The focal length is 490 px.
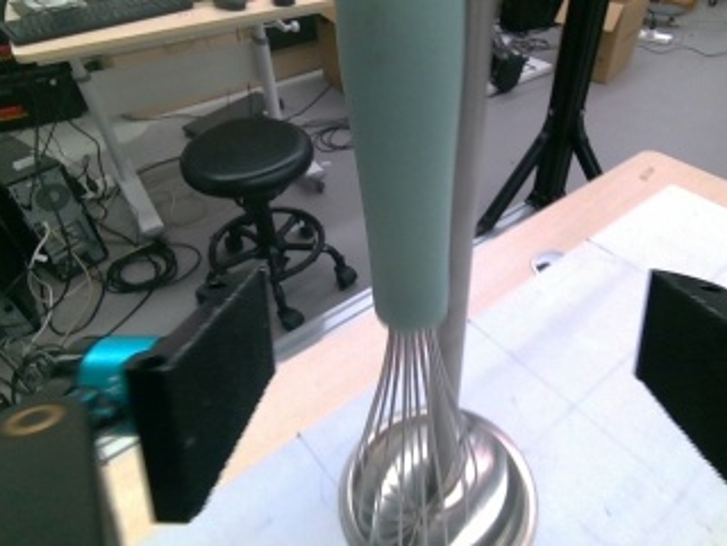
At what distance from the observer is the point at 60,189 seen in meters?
1.399

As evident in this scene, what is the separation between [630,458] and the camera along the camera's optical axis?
1.241ft

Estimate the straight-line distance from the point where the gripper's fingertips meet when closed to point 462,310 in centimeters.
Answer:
11.5

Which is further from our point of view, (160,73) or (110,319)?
(160,73)

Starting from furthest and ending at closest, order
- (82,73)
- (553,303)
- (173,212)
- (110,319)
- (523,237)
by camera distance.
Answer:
(173,212), (82,73), (110,319), (523,237), (553,303)

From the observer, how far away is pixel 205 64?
1.728m

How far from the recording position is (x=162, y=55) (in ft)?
5.498

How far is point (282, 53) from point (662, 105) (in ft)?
6.239

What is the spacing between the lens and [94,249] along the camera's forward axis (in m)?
1.552

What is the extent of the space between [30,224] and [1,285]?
0.197m

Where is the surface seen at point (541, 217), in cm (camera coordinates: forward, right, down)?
(63.8, 23.8, -7.4)

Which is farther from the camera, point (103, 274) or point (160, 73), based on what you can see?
point (160, 73)

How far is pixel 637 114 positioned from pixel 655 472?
230.6cm

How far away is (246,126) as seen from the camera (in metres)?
1.271

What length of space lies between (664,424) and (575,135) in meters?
1.266

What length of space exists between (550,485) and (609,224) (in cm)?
37.7

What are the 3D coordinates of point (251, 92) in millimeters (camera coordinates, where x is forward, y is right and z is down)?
(2468, -544, -885)

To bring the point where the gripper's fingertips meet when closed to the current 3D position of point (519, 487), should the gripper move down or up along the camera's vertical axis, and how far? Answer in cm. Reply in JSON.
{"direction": "down", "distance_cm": 15.7}

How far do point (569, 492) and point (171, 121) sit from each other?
92.67 inches

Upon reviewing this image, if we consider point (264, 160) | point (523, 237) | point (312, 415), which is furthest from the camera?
point (264, 160)

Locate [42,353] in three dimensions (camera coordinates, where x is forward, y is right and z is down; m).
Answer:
(1.299, -0.798, 0.202)

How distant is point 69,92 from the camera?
2.261 meters

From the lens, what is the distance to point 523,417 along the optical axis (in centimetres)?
41.3

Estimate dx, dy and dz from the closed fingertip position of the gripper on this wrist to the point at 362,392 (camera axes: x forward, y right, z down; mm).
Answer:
(332, -20, 99)

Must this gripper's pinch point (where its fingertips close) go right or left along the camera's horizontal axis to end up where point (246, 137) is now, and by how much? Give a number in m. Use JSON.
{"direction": "left", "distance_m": 0.300}

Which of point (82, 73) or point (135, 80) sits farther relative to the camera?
point (135, 80)

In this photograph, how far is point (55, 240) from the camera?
1.456 m
